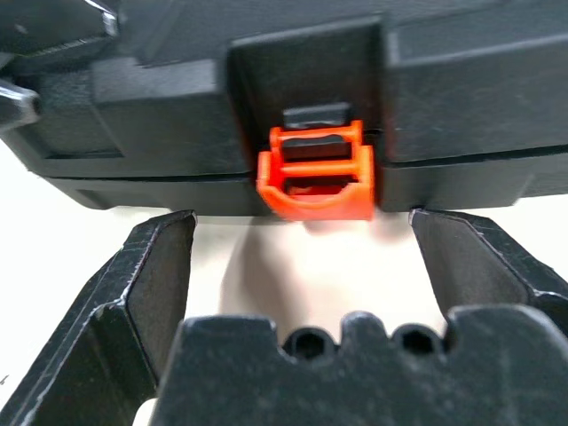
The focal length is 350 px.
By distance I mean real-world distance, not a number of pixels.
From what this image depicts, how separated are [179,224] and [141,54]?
0.042 meters

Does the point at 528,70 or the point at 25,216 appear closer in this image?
the point at 528,70

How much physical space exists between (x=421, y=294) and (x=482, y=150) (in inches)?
1.71

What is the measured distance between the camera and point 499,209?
4.21 inches

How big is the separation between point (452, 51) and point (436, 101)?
0.41 inches

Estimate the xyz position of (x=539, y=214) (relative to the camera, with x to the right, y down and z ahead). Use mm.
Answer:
(78, 1, 105)

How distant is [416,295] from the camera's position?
101mm

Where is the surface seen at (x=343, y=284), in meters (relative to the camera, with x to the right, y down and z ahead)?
(0.019, 0.022, 0.107)

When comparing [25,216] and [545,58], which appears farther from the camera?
[25,216]

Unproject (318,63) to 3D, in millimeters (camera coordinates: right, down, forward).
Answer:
(8, -32, 77)

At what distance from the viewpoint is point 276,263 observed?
11.4 centimetres

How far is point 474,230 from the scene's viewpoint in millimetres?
72

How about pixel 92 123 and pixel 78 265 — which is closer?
pixel 92 123

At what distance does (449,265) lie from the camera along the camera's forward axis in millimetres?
82

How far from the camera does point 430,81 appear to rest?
6.9 centimetres

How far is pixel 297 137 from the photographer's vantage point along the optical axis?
0.088 m

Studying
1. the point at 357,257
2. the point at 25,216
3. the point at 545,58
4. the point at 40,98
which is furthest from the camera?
the point at 25,216

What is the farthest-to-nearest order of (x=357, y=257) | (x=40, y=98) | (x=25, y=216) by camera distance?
(x=25, y=216)
(x=357, y=257)
(x=40, y=98)

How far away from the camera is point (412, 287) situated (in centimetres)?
10.2

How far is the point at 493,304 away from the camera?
0.220 feet

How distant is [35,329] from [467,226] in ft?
0.434

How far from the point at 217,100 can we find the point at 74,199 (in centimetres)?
8.4

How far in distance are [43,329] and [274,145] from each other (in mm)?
98
